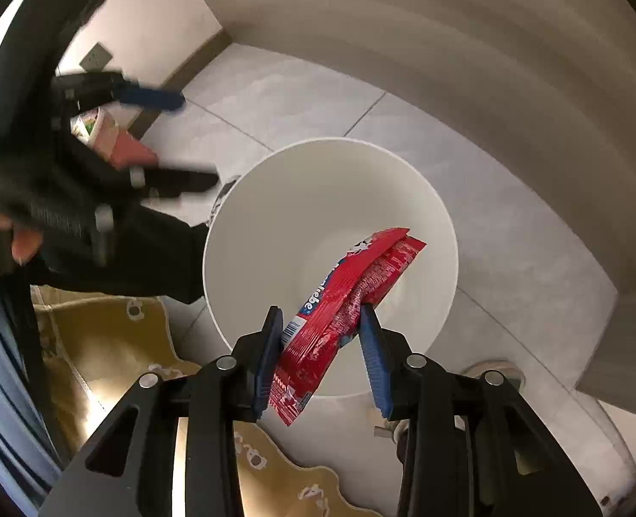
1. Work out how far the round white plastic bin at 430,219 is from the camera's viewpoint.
242 millimetres.
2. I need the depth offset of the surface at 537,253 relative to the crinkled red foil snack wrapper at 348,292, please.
283 millimetres.
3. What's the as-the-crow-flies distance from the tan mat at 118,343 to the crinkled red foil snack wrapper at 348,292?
437 millimetres.
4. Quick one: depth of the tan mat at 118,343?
337 millimetres.
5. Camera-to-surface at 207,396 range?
64 millimetres.
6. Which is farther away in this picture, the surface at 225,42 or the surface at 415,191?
The surface at 225,42.
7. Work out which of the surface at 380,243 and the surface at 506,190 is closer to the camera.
The surface at 380,243.
